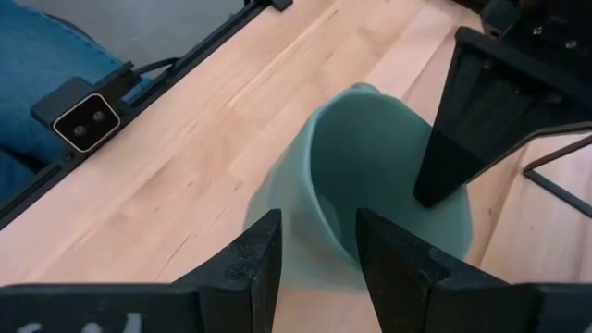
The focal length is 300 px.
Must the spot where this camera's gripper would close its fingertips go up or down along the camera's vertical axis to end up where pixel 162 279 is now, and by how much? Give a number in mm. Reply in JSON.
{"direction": "down", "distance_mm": 68}

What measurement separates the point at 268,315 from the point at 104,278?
207mm

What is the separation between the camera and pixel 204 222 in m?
0.248

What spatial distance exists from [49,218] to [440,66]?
15.77 inches

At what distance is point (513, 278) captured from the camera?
0.251 m

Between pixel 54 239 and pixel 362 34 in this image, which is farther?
pixel 362 34

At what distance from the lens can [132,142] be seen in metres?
0.268

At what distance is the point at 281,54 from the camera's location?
320 millimetres

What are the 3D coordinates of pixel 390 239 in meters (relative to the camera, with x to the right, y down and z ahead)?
(0.026, 0.019, 0.080)

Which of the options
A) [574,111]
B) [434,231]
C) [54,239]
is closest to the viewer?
[574,111]

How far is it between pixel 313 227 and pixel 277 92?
0.218 m

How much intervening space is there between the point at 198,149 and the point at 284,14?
7.43 inches

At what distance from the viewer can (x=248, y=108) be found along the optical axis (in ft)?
0.956

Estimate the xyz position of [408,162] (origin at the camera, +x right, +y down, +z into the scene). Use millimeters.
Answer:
(59, -2, 158)

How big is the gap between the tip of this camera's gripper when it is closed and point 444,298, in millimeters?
56

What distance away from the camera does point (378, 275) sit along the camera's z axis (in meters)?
0.085

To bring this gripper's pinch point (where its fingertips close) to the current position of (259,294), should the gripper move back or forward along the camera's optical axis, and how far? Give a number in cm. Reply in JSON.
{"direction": "back", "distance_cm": 4.2}

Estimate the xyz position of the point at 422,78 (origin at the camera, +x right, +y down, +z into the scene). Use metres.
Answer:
(0.137, -0.095, 0.323)

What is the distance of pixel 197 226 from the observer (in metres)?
0.247

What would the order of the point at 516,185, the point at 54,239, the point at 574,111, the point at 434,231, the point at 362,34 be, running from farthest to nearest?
the point at 362,34, the point at 516,185, the point at 54,239, the point at 434,231, the point at 574,111

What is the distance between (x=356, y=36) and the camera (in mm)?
338

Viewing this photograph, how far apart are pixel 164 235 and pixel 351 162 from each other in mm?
163

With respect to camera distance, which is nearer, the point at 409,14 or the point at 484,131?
the point at 484,131

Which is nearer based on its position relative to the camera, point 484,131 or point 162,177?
point 484,131

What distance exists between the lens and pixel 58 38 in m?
0.311

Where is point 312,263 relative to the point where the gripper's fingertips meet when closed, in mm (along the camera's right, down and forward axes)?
(-4, 19, 9)

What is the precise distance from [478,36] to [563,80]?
0.032 m
